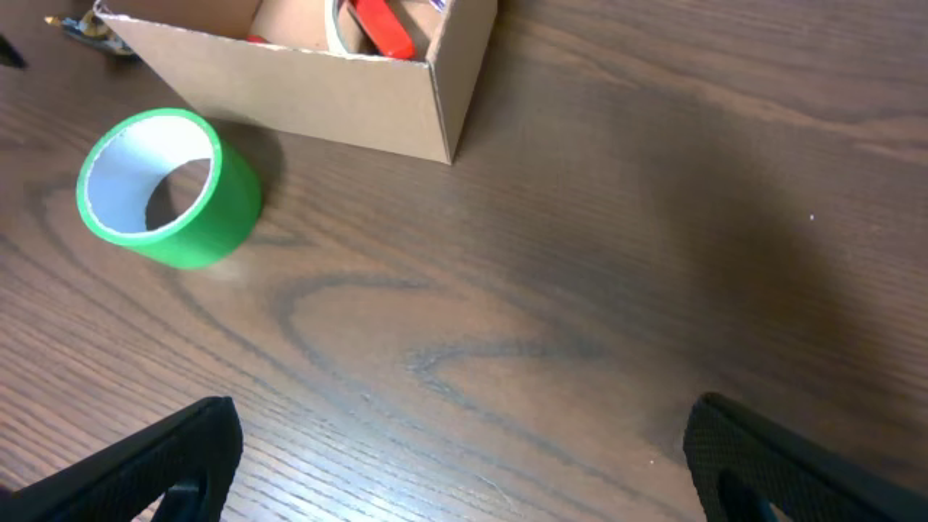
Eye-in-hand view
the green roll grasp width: 10 centimetres
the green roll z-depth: 30 centimetres
